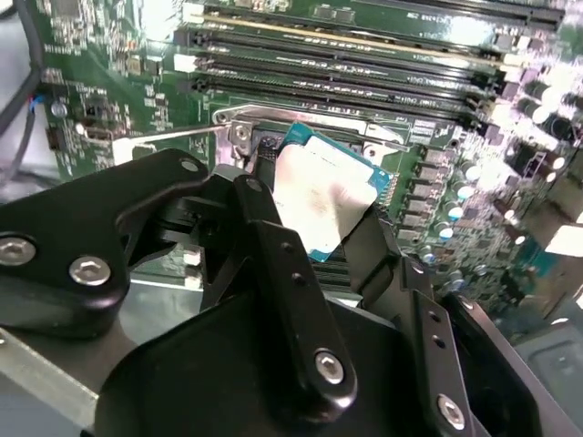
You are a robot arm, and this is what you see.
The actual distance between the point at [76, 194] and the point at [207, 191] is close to 37 millimetres.
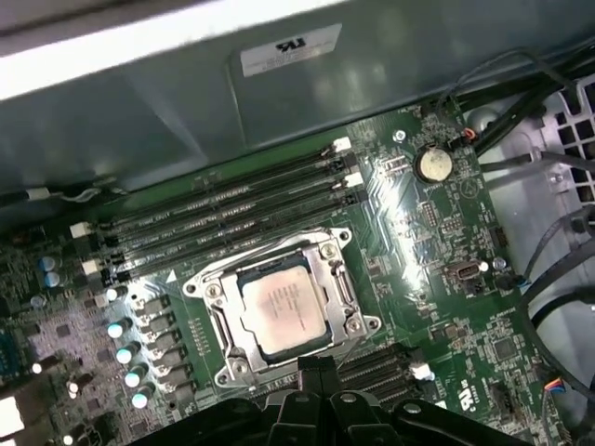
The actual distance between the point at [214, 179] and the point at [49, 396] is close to 151 millimetres.
